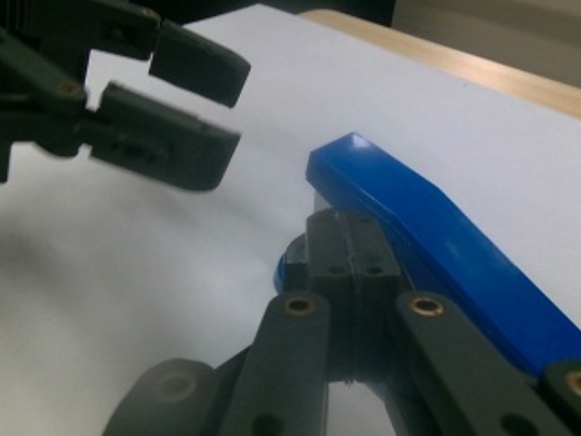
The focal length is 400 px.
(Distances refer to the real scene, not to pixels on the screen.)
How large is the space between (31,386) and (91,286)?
0.044 m

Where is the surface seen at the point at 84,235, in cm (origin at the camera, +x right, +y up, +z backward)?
(-10.2, -0.9, -19.8)

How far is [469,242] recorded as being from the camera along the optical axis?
0.115 meters

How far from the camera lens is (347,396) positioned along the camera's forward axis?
0.442 ft

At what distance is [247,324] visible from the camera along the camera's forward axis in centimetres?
15.7

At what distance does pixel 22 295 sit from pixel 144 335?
63 mm

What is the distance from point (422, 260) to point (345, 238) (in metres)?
0.042

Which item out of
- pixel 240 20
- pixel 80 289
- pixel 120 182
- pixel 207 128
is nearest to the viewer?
pixel 207 128

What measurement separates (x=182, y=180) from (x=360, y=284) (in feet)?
0.255

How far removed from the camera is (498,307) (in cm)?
10.6

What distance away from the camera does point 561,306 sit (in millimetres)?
156

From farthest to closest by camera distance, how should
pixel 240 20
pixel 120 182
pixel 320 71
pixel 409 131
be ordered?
pixel 240 20
pixel 320 71
pixel 409 131
pixel 120 182

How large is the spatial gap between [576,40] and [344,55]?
1103 millimetres

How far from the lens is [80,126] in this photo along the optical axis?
112 mm

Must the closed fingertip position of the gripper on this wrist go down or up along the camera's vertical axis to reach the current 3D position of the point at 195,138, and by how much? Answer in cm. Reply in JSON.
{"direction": "up", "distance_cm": 3.0}

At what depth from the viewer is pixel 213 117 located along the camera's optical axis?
0.278 metres

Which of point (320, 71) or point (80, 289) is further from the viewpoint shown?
point (320, 71)

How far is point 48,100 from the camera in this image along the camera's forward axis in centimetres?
10.1

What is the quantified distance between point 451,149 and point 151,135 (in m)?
0.185

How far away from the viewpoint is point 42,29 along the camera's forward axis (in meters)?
0.149

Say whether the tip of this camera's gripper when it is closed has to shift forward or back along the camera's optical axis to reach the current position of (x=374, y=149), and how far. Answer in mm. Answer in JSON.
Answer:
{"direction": "forward", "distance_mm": 23}

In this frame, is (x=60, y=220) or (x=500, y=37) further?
(x=500, y=37)

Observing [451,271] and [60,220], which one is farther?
[60,220]

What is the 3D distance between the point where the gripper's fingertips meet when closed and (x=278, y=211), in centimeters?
9.5

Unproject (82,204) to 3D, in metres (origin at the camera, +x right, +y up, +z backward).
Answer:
(-0.112, 0.007, -0.216)

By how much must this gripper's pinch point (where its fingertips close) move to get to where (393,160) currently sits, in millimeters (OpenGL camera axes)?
(22, 26, -20)

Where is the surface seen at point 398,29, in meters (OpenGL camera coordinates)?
(0.403, 0.701, -1.451)
